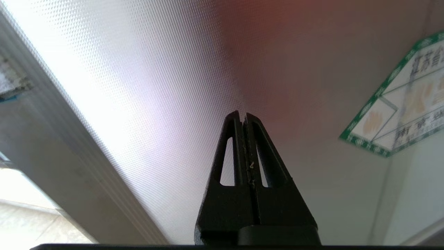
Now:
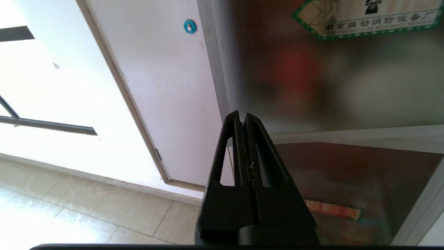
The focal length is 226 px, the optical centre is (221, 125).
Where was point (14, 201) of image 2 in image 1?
out of view
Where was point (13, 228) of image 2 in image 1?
out of view
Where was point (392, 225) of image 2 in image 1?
out of view
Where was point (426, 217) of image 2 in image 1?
out of view
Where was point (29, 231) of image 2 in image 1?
out of view
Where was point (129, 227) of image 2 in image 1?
out of view
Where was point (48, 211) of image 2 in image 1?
out of view
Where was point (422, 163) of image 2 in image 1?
out of view
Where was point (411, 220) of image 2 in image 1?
out of view
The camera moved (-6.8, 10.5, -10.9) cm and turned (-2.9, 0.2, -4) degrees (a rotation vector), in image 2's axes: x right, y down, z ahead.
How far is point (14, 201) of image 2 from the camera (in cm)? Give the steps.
Same point in image 1: out of view, so can't triangulate
Depth by eye ≈ 190.4 cm
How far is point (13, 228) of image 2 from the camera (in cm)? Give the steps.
Same point in image 1: out of view, so can't triangulate
Depth by eye ≈ 169.7 cm
